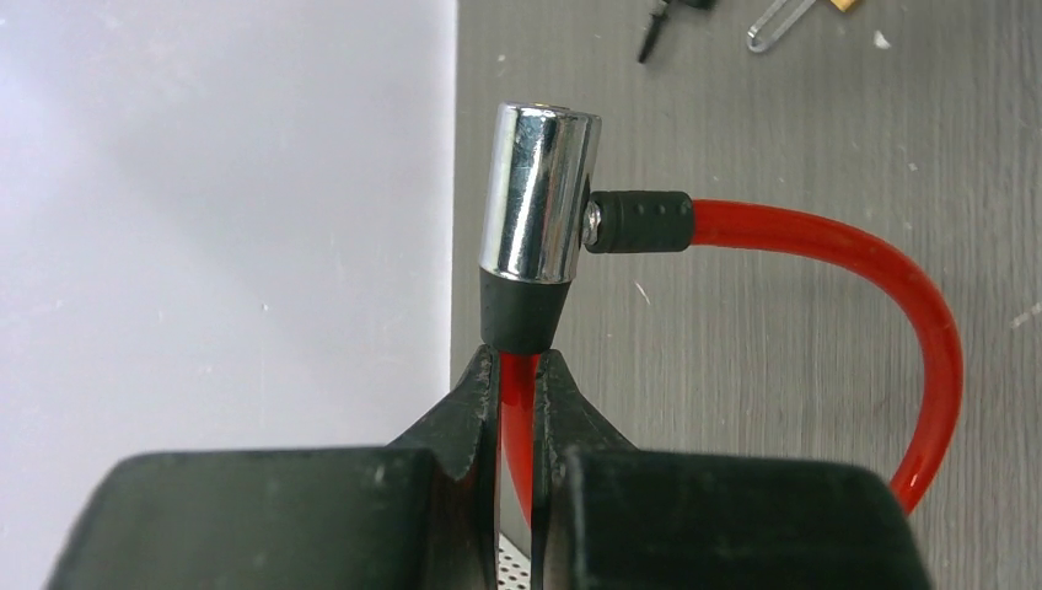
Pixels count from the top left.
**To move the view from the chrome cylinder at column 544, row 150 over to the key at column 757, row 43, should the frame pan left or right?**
right

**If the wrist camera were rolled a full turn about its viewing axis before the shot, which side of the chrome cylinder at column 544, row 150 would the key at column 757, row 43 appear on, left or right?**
right

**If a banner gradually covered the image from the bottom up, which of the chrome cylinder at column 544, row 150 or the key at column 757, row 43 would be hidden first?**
the chrome cylinder

